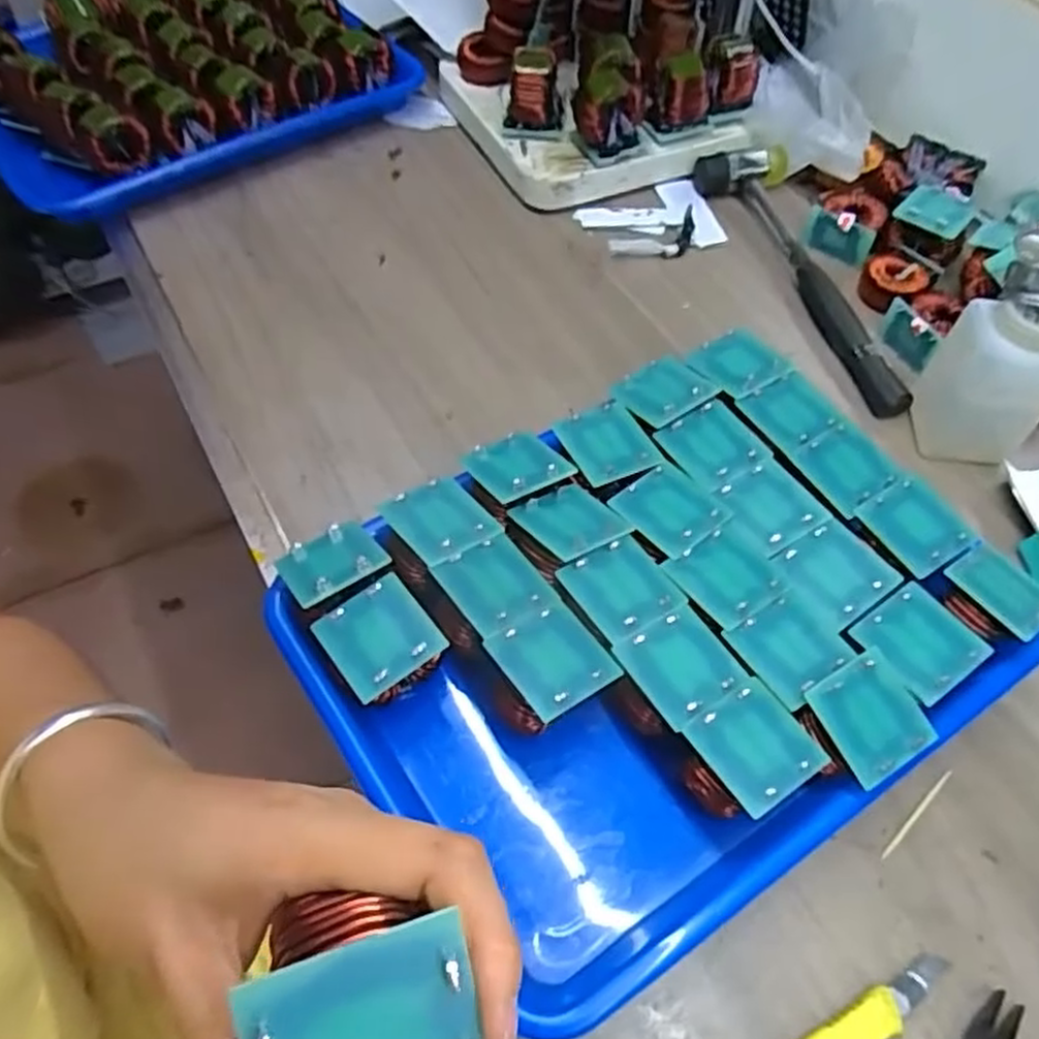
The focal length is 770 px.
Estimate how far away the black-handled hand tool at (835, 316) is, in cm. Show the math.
Edges: (743, 183), (900, 417)
Real size parallel to the image plane: about 20.1 cm
Size in pixels = sqrt((900 - 743)^2 + (417 - 183)^2) = 282 px
Distance from the camera = focal length * real size / size in pixels = 770 * 20.1 / 282 = 54.9 cm
